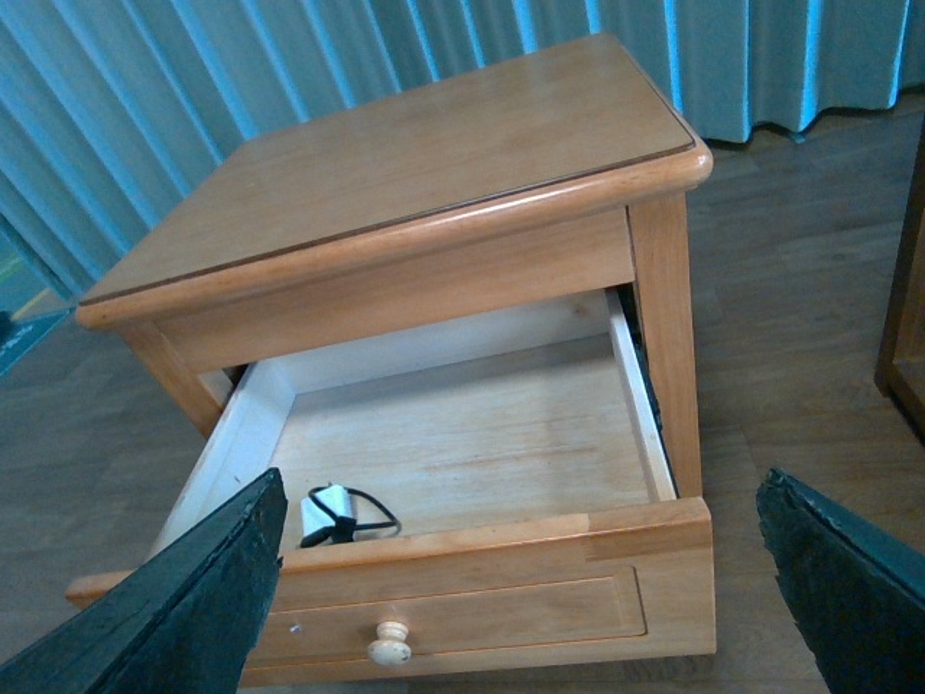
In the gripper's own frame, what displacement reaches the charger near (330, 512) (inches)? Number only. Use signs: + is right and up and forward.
[-4.2, -9.5, 9.0]
